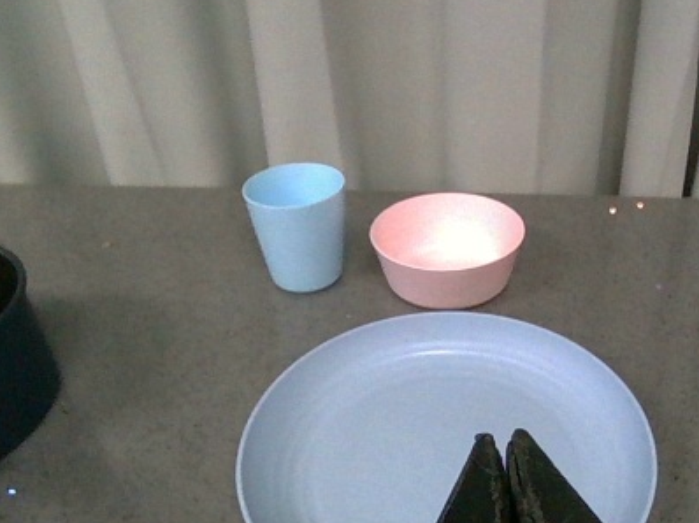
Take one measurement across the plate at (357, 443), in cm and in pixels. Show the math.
Actual size ≈ 22.4 cm
Edges: (242, 513), (632, 395)
Apparent size = √((632 − 242)² + (513 − 395)²) = 407 px
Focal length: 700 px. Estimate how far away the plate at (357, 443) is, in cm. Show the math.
Depth = focal length × actual size ÷ apparent size = 700 × 22.4 ÷ 407 = 38.5 cm
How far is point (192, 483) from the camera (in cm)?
39.9
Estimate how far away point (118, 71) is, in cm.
66.4
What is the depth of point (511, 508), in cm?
8.4
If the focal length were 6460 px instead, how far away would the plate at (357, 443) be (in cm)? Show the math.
Depth = focal length × actual size ÷ apparent size = 6460 × 22.4 ÷ 407 = 355.5 cm
